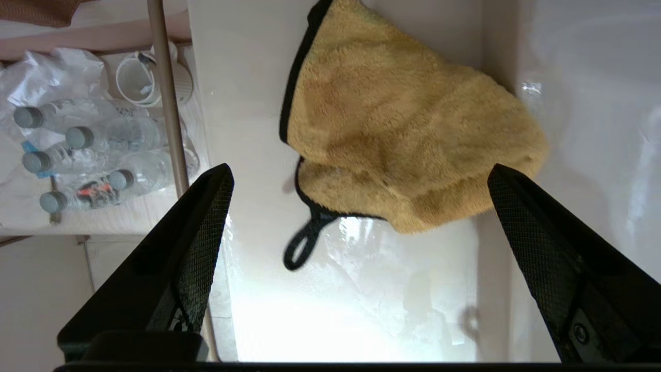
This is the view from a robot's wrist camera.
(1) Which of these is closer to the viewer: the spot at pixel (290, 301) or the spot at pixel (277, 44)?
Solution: the spot at pixel (277, 44)
